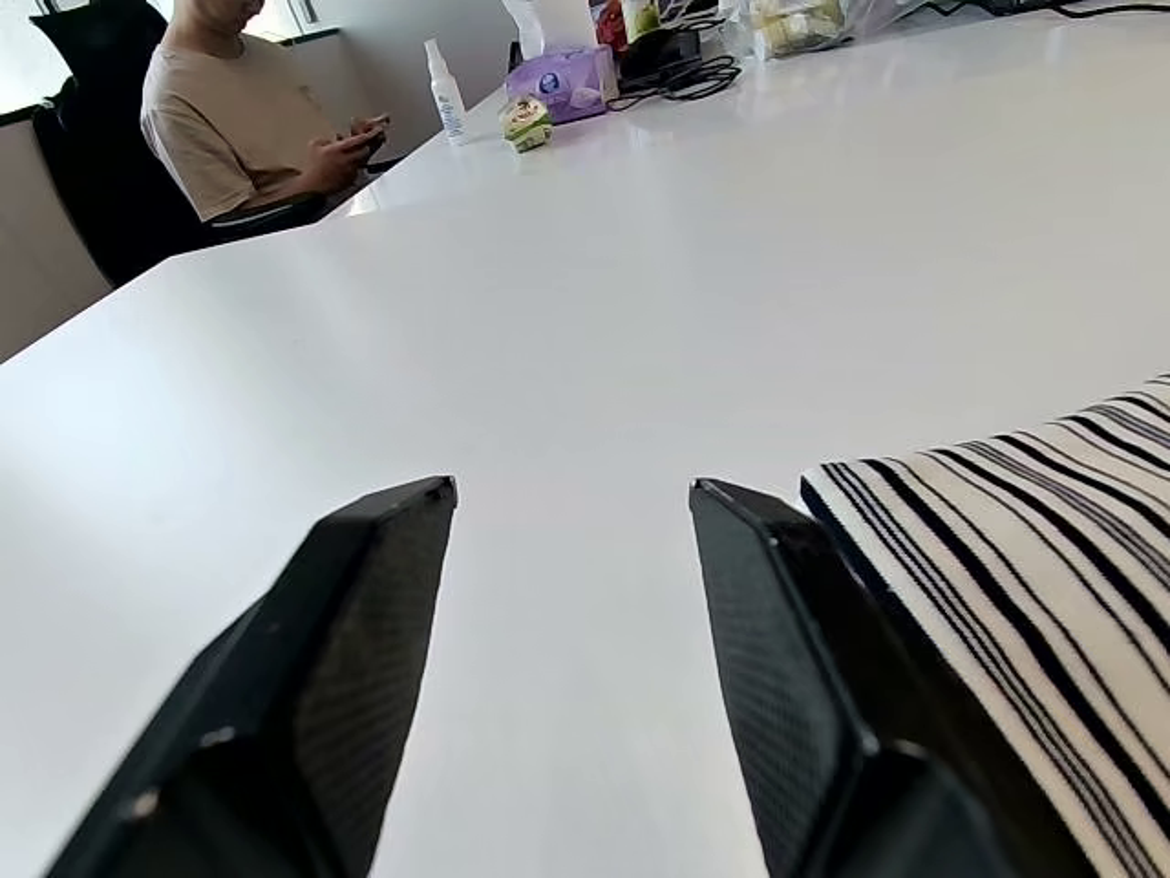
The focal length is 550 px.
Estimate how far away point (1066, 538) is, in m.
0.136
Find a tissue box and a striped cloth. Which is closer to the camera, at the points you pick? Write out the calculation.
Tissue box: pixel (574, 83), depth ≈ 64.3 cm
Striped cloth: pixel (1021, 544), depth ≈ 13.7 cm
Depths: 13.7 < 64.3
Closer: striped cloth
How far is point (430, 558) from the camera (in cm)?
9.1
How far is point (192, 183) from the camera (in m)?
1.034
